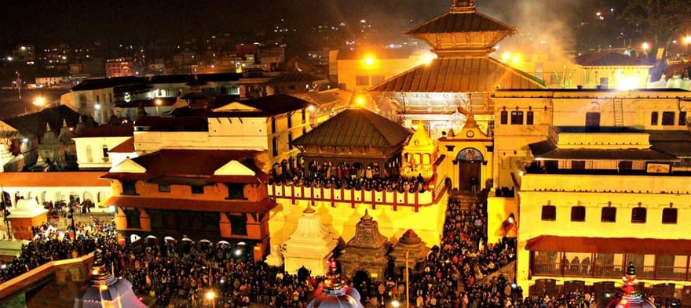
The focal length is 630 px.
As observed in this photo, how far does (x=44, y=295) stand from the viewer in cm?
2931

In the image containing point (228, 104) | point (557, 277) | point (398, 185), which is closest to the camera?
point (557, 277)

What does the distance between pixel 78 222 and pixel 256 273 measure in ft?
53.7

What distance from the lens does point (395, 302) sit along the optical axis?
20.4 meters

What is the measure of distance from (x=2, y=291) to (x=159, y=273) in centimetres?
669

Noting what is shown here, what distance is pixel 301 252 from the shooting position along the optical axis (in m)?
27.3

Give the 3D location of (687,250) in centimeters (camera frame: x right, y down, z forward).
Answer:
(1265, 357, 2358)

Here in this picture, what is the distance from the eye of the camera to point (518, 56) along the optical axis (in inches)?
2231

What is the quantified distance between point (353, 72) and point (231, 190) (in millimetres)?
31444

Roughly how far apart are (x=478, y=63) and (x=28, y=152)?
131 feet

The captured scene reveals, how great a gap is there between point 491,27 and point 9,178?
33.3 metres

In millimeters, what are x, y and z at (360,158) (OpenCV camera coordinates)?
(721, 234, 31514)

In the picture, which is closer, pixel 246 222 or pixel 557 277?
pixel 557 277

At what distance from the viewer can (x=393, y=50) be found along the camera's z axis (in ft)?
209

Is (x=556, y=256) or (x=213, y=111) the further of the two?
(x=213, y=111)

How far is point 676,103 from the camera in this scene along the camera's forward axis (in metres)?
30.4

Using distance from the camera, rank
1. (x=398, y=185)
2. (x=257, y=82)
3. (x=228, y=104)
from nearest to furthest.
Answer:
(x=398, y=185) → (x=228, y=104) → (x=257, y=82)

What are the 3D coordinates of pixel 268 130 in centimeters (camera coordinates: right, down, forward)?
(-418, -129, 3448)

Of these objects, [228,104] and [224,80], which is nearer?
[228,104]

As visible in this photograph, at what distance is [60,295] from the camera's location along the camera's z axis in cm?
2985

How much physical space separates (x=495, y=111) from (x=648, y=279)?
11.5 m

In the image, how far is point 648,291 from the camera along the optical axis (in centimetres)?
2426

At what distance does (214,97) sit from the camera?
6253 centimetres
